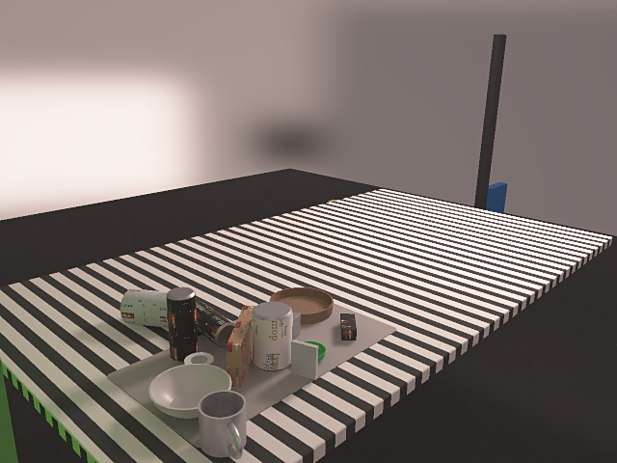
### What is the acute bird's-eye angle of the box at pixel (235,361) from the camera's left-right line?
Approximately 86 deg

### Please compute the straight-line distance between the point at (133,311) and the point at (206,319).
Approximately 16.5cm

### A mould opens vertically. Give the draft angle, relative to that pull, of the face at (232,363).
Approximately 0 deg

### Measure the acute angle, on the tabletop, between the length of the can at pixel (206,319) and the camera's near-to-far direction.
Approximately 40 deg

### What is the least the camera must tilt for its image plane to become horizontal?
Approximately 72 deg

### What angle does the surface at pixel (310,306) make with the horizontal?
Approximately 0 deg

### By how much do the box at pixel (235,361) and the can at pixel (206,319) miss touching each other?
Approximately 1.1cm

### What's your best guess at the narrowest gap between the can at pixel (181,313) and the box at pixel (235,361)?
Approximately 7.7cm

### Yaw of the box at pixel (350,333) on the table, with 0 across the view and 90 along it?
Approximately 89 deg

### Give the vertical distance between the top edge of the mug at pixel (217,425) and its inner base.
Approximately 6.4cm

